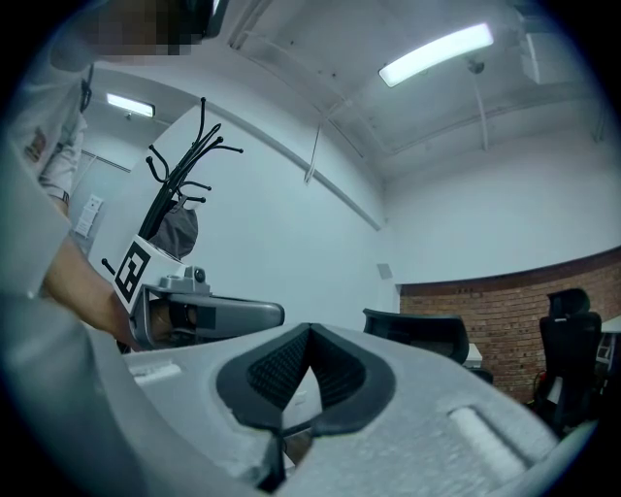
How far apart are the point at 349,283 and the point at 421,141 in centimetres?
222.4

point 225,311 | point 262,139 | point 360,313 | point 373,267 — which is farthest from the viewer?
point 373,267

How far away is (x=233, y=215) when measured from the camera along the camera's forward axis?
0.805 m

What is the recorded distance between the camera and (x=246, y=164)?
2.946 feet

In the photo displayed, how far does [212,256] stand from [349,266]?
118.6 cm

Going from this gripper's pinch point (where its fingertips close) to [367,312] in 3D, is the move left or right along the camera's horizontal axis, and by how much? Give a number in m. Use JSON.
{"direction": "right", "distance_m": 0.189}

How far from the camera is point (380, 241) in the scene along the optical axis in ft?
6.554

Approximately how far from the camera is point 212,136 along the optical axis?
29.23 inches

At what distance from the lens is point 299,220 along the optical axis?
3.690ft

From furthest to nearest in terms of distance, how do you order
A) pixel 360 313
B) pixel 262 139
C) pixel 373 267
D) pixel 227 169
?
1. pixel 373 267
2. pixel 360 313
3. pixel 262 139
4. pixel 227 169

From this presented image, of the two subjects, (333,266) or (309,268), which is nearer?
(309,268)

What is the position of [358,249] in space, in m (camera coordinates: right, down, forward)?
(0.522, 0.016, 1.602)

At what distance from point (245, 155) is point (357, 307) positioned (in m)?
1.685

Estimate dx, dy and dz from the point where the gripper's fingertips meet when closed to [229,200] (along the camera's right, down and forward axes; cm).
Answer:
(-49.3, -34.5, 69.1)

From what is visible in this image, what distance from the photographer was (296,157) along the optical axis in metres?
1.161

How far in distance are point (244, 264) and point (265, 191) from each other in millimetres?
524

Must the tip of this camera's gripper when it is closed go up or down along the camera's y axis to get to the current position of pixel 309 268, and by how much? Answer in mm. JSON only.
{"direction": "down", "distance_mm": 99}

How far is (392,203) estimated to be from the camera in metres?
2.201

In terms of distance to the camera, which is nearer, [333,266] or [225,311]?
[225,311]

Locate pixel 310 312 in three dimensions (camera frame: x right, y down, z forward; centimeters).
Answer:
(-1.5, 47.8, 105.0)

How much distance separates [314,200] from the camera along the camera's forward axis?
127.1 centimetres

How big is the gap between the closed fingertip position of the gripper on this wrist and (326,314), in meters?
1.161

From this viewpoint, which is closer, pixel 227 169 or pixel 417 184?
pixel 227 169

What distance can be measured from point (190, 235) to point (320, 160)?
4.490 ft

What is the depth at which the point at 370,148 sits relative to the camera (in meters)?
1.990

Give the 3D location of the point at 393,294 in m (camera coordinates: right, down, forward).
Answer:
(1.062, 0.602, 1.727)

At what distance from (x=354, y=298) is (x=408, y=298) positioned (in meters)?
0.920
